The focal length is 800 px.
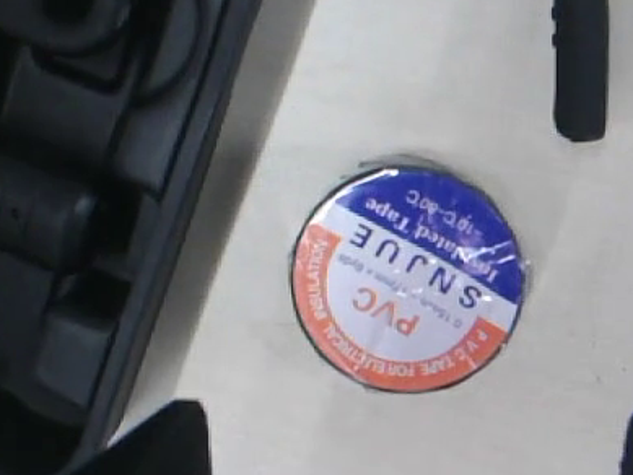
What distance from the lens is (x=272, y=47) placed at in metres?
0.189

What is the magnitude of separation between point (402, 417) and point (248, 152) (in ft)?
0.248

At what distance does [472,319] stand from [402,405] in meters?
0.035

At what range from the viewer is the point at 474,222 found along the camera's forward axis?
0.174 meters

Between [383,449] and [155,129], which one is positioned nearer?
[155,129]

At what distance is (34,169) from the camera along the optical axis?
0.563 feet

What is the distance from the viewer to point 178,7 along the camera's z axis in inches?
6.57

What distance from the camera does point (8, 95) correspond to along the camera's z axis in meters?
0.176

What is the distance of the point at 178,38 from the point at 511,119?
0.249 ft

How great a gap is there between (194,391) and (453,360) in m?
0.068

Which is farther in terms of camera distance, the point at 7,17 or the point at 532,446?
the point at 532,446

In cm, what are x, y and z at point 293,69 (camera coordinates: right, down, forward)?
(-0.5, -3.9, 18.9)

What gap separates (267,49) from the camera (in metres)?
0.190

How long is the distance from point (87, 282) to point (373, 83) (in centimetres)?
7.8

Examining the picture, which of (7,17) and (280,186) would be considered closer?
(7,17)

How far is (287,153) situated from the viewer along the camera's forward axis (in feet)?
0.632

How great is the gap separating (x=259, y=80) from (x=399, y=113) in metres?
0.034

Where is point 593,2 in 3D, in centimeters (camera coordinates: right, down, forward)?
(5.6, -4.8, 16.2)

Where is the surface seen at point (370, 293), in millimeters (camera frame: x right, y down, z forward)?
(12, 13, 180)

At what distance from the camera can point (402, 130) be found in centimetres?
18.8

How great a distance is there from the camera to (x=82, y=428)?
0.181 m
